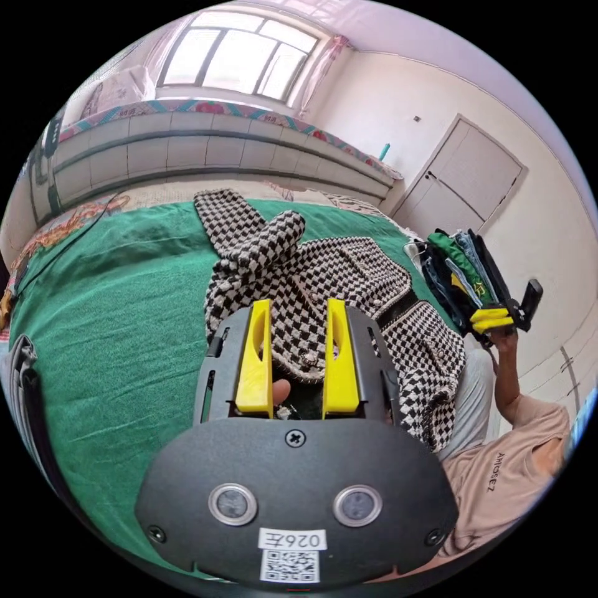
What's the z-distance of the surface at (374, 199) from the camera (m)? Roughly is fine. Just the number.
2.47
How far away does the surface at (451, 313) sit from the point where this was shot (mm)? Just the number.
701
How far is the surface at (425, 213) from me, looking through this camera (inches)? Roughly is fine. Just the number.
87
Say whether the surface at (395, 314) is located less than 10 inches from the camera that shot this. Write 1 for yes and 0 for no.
0
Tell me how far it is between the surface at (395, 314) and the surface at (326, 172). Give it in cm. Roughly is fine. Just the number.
177
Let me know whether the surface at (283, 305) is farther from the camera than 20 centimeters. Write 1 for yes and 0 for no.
1
